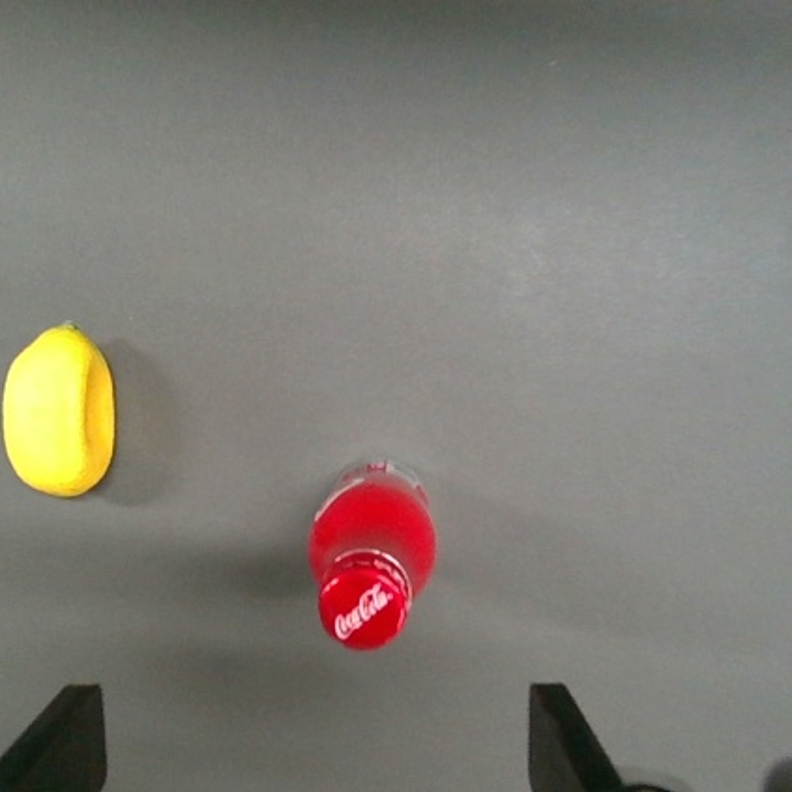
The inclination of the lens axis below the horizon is 89°.
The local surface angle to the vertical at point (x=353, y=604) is 84°.
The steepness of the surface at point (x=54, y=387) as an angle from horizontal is 13°.
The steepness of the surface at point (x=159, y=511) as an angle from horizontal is 0°.
